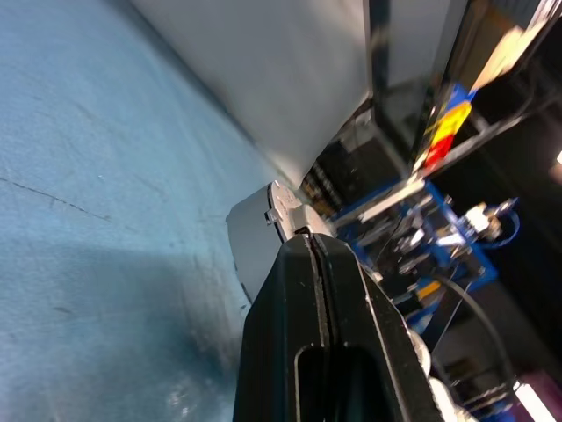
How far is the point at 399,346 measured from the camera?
63 millimetres

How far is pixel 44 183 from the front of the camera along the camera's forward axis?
0.523ft

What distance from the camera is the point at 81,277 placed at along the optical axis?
5.89 inches

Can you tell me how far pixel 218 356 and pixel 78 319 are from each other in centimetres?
10.4

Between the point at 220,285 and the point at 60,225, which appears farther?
the point at 220,285

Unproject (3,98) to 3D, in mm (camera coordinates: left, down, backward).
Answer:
(135, -57, -166)

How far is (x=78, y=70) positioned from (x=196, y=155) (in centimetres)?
17.6

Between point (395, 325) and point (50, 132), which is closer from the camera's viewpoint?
point (395, 325)

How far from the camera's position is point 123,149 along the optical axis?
25.2 cm

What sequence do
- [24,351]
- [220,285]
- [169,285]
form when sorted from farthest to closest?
1. [220,285]
2. [169,285]
3. [24,351]

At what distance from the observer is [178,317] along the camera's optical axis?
0.661 feet

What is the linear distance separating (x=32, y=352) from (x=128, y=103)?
25.4 cm

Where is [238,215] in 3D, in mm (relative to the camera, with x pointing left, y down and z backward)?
(18, 0, -148)

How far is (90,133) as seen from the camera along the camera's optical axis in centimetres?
22.2

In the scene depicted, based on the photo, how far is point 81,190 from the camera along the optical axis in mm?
181

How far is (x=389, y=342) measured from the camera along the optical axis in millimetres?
63

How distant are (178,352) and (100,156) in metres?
0.131
